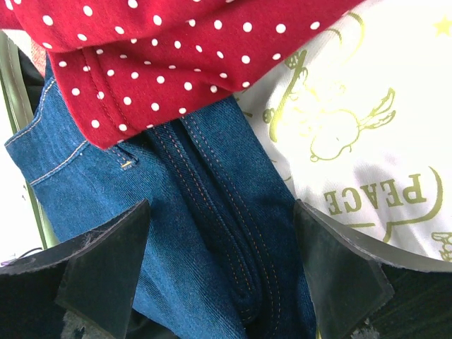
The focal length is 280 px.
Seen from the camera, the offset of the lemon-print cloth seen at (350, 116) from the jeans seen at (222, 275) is 59mm right, 79mm up and 18mm back.
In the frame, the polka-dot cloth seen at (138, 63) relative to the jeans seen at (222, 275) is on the left.
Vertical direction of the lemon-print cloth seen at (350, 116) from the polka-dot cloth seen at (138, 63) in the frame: down
